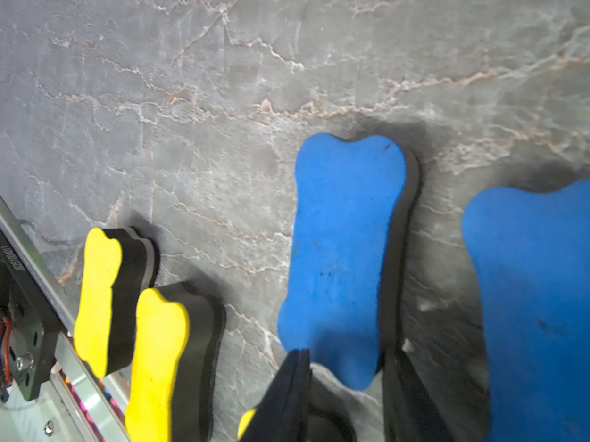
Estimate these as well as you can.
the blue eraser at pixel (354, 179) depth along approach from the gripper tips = 21 mm
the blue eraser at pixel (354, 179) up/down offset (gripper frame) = up: 50 mm
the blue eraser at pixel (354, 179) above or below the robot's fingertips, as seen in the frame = above
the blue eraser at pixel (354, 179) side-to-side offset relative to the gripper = right: 3 mm
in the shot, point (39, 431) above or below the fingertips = below
